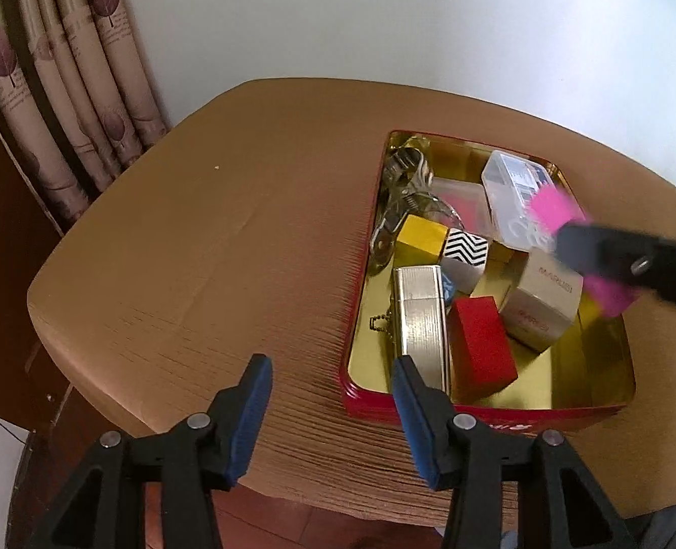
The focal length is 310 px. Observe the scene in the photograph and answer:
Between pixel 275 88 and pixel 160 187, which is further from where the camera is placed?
pixel 275 88

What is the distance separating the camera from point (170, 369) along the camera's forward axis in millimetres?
195

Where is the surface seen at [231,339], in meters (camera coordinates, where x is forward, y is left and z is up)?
(0.210, 0.076, -0.046)

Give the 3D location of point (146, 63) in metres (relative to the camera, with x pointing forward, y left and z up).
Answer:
(0.585, 0.525, 0.584)

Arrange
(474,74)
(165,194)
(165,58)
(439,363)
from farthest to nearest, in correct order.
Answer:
1. (165,58)
2. (474,74)
3. (165,194)
4. (439,363)

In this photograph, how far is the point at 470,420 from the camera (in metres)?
0.074

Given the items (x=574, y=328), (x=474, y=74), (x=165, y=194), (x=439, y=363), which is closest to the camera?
(x=439, y=363)

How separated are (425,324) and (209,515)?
142 millimetres

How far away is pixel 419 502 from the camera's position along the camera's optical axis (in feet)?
0.456

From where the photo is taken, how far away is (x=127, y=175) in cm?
36.6

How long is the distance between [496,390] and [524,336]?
0.044 m

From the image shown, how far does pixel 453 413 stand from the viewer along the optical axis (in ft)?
0.261

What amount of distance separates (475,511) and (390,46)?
630mm

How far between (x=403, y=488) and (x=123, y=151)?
3.050ft

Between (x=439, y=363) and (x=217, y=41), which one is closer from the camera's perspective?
(x=439, y=363)

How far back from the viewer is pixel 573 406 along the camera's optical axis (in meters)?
0.159

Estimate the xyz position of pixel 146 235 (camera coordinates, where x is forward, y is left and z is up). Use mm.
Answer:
(282, 203, 42)

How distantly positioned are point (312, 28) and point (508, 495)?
0.716 metres

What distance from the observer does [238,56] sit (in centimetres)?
54.6

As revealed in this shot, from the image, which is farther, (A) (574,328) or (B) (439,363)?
(A) (574,328)

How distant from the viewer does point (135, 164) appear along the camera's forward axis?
383 mm

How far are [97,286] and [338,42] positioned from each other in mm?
571

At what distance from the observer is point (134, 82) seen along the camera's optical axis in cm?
57.1
